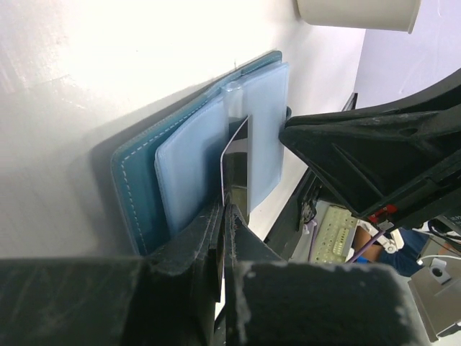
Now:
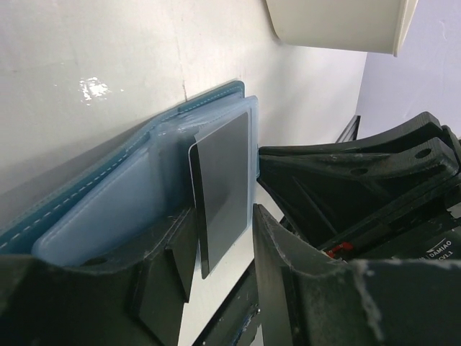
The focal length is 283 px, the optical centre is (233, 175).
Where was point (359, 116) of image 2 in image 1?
[356, 93]
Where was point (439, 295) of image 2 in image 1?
on the gripper
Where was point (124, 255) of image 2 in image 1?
on the gripper
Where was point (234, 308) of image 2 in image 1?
hidden
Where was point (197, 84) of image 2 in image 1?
[246, 58]
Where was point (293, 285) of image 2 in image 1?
on the gripper
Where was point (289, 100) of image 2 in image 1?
[305, 74]
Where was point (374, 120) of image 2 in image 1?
[371, 96]
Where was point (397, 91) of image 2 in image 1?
[393, 67]
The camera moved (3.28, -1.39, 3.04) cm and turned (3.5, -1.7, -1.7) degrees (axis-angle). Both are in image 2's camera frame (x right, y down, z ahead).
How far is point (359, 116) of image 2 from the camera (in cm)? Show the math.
In image 1: (356, 93)
Lens distortion: small
With the camera's turn undone = (356, 93) rotated by (-3.5, 1.7, 1.7) degrees = (366, 114)
Shift in x = 366 - 359 = 7 px, too small to triangulate
Estimated depth ≈ 64.5 cm
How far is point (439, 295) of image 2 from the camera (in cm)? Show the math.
In image 1: it moves with the camera, so can't triangulate
Estimated depth ≈ 3.2 cm
